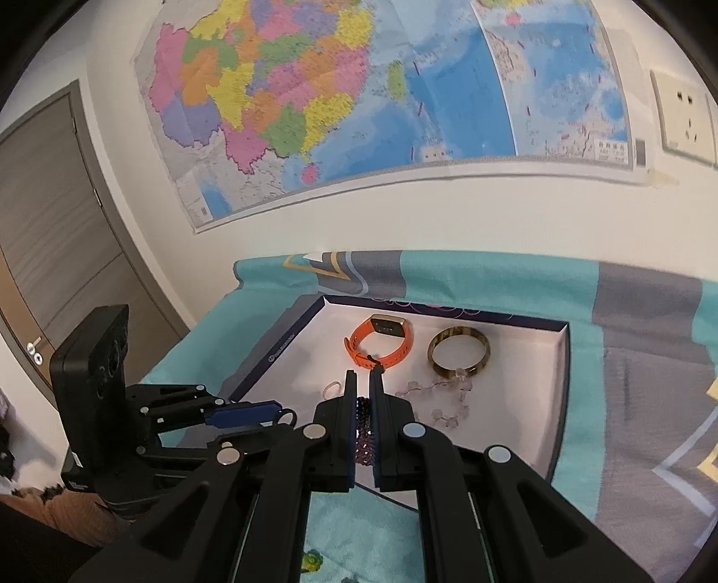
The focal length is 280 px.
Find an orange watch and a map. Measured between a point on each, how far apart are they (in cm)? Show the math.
Orange watch: pixel (382, 324), depth ≈ 30.4 cm
Map: pixel (270, 100), depth ≈ 29.8 cm
Offset across the image ≈ 35.7 cm
Depth offset = 30.4 − 29.8 = 0.6 cm
Total distance = √(offset across the image² + depth offset²) = √(35.7² + 0.6²) = 35.7 cm
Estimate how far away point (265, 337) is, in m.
0.387
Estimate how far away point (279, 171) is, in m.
0.387
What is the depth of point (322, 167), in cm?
34.5
